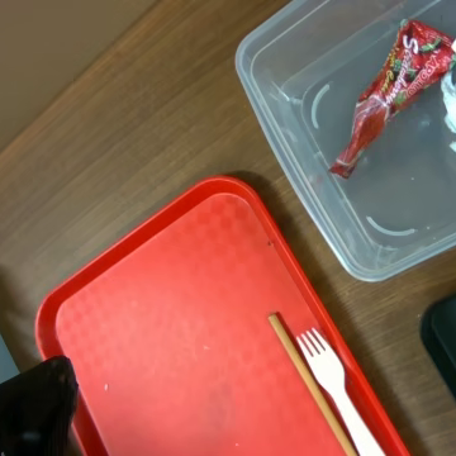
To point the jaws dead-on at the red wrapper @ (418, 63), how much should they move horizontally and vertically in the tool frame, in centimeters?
The gripper should go 11.4 centimeters to the right and 5.4 centimeters up.
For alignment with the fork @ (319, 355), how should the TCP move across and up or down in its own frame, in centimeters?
Aligning the claw with the fork @ (319, 355) in the end effector's frame takes 3.9 centimeters to the right and 17.5 centimeters down.
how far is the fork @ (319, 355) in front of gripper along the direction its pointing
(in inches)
8.0 inches.
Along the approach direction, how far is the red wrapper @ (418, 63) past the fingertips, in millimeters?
About 277 millimeters.
